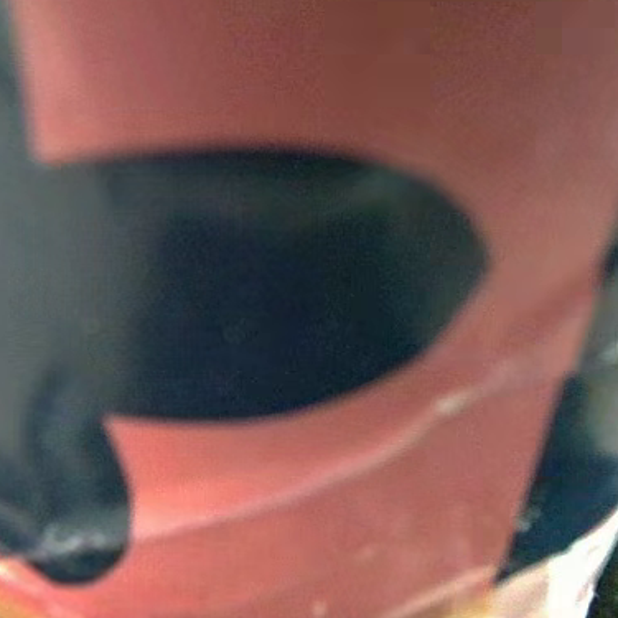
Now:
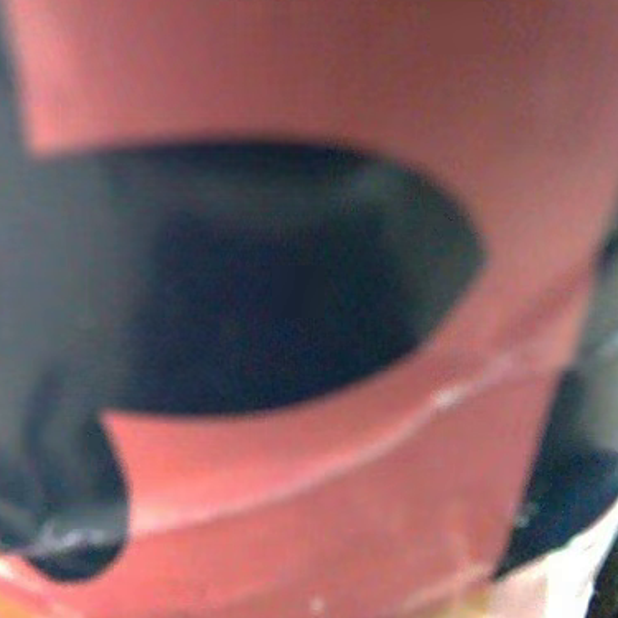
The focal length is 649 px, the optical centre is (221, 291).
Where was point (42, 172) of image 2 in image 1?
moved
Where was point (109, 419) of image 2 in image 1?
moved
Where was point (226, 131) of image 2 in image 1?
moved
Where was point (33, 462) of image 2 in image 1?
on the gripper
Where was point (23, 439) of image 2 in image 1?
on the gripper
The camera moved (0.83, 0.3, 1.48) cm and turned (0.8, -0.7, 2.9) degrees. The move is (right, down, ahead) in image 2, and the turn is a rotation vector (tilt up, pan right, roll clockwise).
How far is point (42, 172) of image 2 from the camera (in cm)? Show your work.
In image 1: it moved, so can't triangulate
Depth ~ 4.3 cm
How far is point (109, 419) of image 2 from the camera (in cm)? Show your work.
In image 1: it moved, so can't triangulate
Depth ~ 5.0 cm
